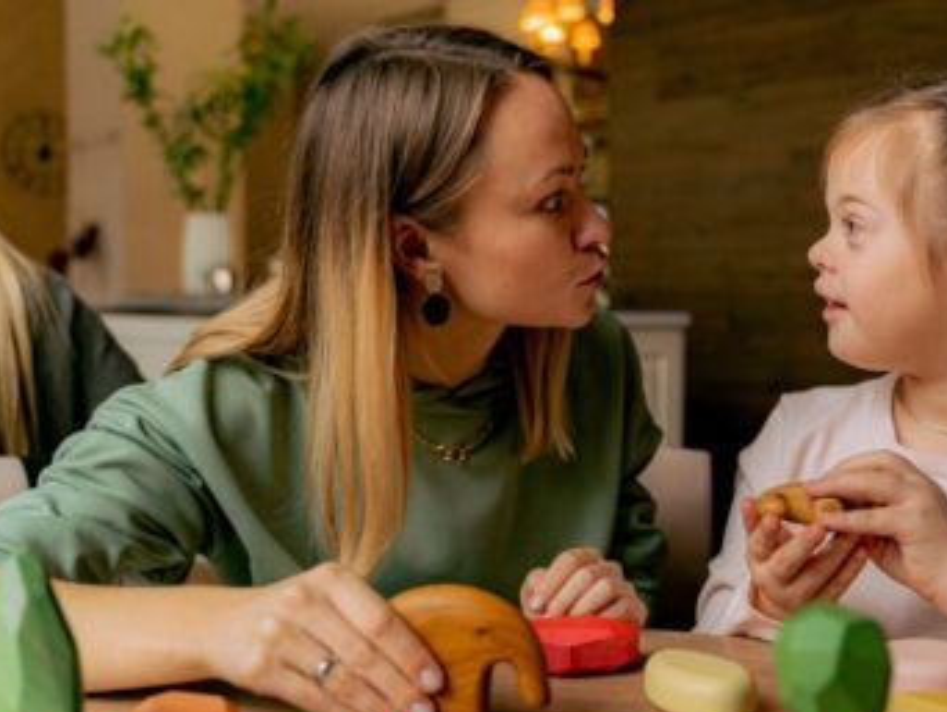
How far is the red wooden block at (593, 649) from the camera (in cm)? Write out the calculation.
Edges: (539, 646), (640, 641)
Physical span: about 7.2 cm
Span in the image = sqrt((640 - 539)^2 + (646 - 641)^2) = 101 px
Focal length: about 1360 px
Depth = focal length * physical span / span in the image = 1360 * 7.2 / 101 = 97.0 cm
